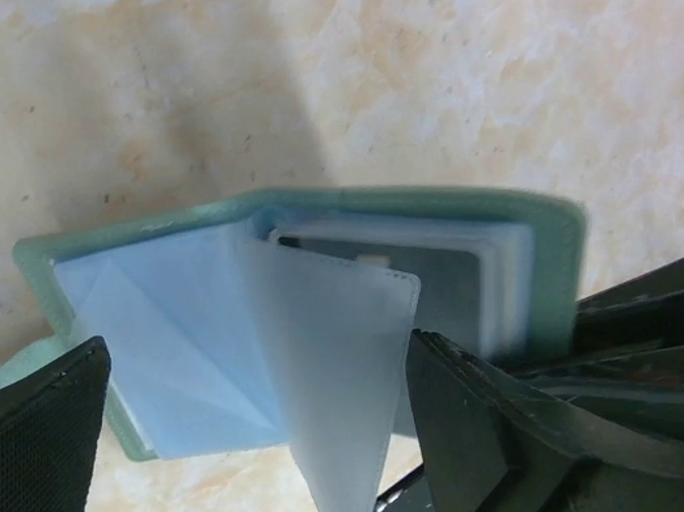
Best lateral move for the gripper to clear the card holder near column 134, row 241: right.
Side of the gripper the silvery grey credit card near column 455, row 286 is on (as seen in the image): right
